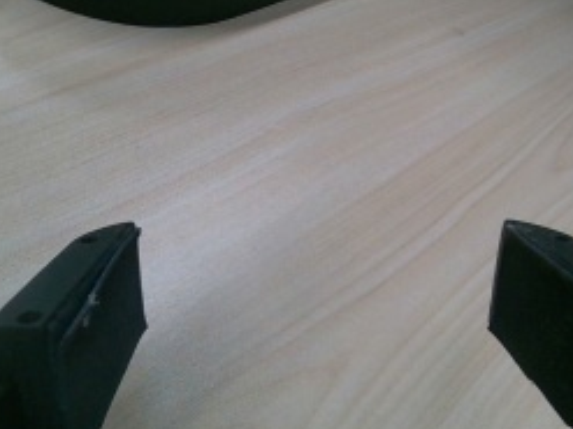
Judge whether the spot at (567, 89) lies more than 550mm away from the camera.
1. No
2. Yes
1
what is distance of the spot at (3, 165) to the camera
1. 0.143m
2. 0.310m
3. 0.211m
1
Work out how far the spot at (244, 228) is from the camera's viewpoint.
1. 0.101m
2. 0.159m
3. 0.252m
2
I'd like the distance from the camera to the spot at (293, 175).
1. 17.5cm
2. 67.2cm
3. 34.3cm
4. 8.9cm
1
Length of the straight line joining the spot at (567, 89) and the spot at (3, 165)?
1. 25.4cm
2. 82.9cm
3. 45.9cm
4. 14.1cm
1
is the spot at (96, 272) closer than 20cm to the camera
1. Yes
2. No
1
